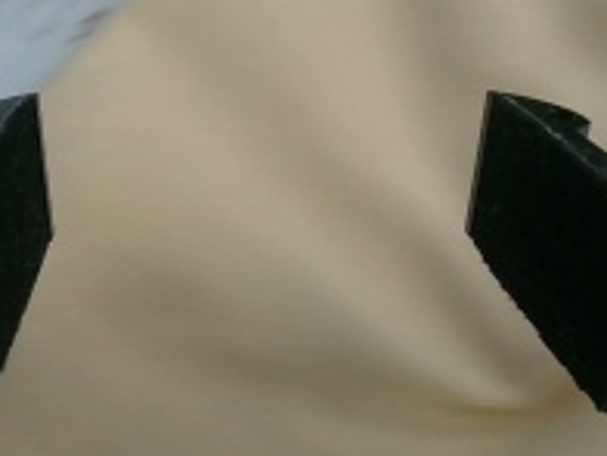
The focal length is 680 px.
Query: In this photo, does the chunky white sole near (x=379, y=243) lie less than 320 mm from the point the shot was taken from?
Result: Not found
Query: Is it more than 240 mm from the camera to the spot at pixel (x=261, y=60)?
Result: No
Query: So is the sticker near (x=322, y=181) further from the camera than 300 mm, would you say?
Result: No sticker in this image
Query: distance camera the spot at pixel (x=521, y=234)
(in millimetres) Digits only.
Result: 104
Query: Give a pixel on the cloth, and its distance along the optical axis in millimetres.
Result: (x=326, y=85), 191 mm
